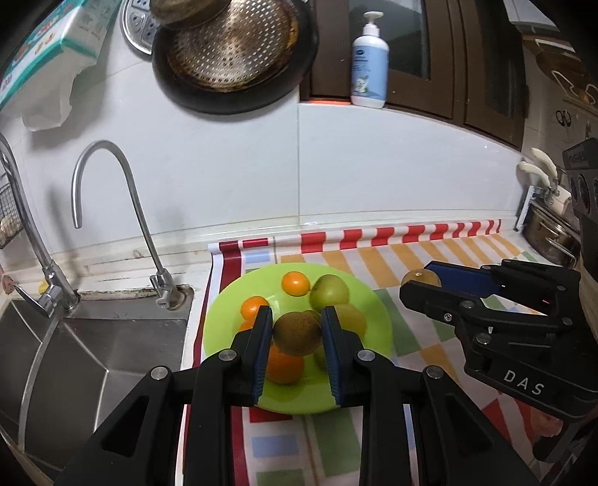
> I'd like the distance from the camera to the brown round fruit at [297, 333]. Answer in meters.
0.114 m
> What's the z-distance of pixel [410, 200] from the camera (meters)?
0.401 m
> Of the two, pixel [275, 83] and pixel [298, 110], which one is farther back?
pixel [298, 110]
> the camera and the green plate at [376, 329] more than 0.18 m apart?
yes
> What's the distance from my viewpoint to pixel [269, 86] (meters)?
0.233 m
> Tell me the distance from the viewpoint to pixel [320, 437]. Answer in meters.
0.160 m
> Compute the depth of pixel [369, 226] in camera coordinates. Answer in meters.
0.396 m
